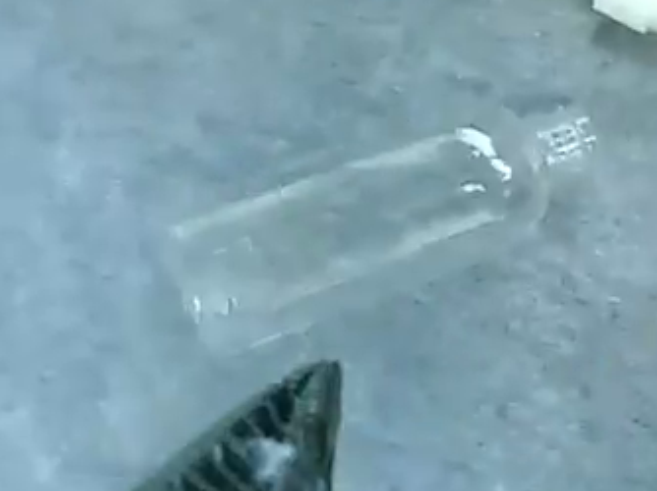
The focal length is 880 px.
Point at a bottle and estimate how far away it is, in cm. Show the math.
Pixel: (351, 226)
Edges: (182, 298), (590, 149)
Size in pixels = sqrt((590 - 182)^2 + (298 - 149)^2) = 434 px
Real size: about 12.4 cm
Distance from the camera = focal length * real size / size in pixels = 880 * 12.4 / 434 = 25.1 cm
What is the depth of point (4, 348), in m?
0.260
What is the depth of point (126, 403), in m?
0.248
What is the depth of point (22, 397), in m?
0.254
